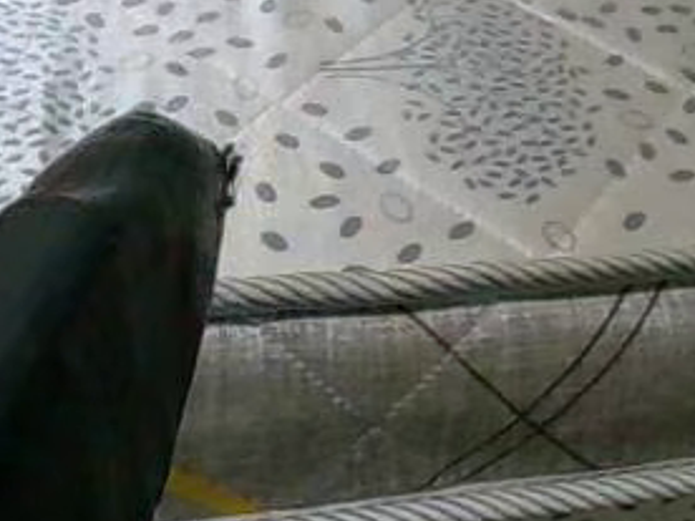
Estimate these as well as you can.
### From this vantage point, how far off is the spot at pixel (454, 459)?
Estimated at 12.3 in.

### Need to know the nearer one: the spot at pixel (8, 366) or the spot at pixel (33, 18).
The closer one is the spot at pixel (8, 366).

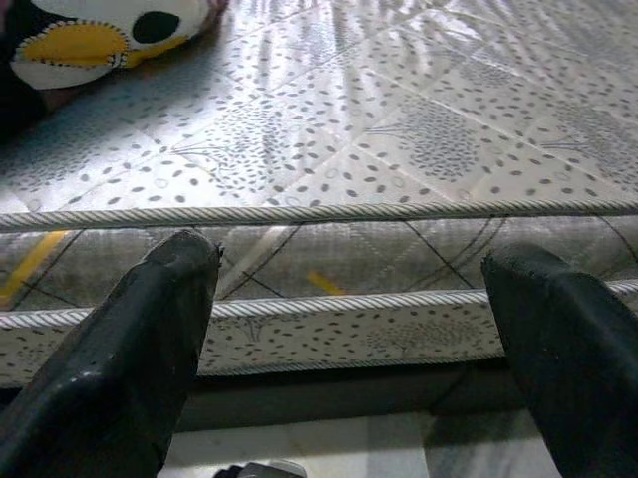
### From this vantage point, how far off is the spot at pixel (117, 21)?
Estimated at 12.8 in.

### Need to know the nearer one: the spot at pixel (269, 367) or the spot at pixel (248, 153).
The closer one is the spot at pixel (248, 153).

